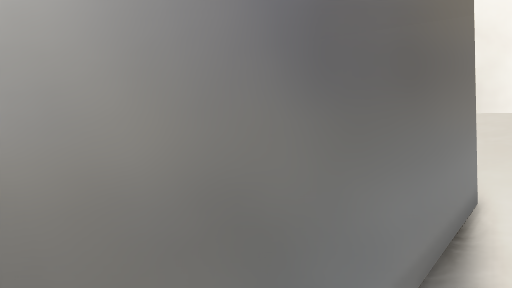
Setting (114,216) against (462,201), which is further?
(462,201)

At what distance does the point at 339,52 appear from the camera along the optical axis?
25.2cm

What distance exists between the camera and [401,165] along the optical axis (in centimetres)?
33.4

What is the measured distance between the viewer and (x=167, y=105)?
0.158 meters

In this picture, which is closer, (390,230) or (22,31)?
(22,31)

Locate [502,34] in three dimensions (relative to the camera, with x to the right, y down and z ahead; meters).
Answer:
(1.350, -0.600, 2.108)

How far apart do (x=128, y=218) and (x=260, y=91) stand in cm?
9.1

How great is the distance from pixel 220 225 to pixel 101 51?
9.3 cm

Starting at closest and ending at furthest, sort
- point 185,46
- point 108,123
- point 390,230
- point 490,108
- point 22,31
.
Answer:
point 22,31 < point 108,123 < point 185,46 < point 390,230 < point 490,108

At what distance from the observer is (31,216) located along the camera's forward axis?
123 mm

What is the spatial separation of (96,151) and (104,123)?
0.010 m

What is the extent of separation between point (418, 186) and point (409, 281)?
0.089 meters

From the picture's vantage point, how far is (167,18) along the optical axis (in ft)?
0.512

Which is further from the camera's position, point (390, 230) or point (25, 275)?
point (390, 230)

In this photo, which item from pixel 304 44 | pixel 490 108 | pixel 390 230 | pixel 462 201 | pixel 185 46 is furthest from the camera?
pixel 490 108

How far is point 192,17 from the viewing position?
16.5 centimetres

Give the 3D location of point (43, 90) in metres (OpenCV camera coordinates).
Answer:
(-0.068, -0.017, 0.124)

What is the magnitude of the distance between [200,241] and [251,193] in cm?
3.7

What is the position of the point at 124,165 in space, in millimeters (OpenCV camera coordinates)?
(-50, 8, 146)

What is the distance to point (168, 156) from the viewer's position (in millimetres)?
160

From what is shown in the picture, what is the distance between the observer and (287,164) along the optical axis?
0.218 meters

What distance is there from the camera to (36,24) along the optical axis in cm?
12.1

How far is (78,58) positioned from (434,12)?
1.146 feet
